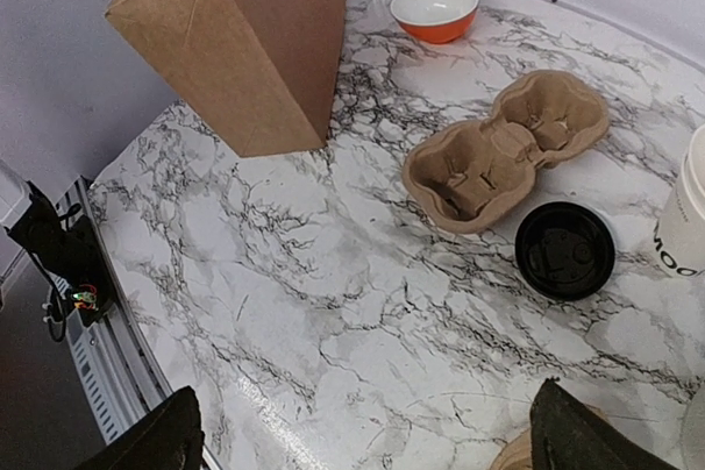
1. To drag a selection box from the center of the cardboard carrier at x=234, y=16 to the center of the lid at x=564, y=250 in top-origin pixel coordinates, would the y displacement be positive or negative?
positive
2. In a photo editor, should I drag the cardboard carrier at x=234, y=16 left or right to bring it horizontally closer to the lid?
right
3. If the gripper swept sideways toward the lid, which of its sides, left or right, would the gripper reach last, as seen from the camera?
right
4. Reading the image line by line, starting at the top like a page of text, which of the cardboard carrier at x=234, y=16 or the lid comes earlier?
the cardboard carrier
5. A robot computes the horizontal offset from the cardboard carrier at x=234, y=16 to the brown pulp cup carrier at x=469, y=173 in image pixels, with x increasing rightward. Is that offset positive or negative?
positive
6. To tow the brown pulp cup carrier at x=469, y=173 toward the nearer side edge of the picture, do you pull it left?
no
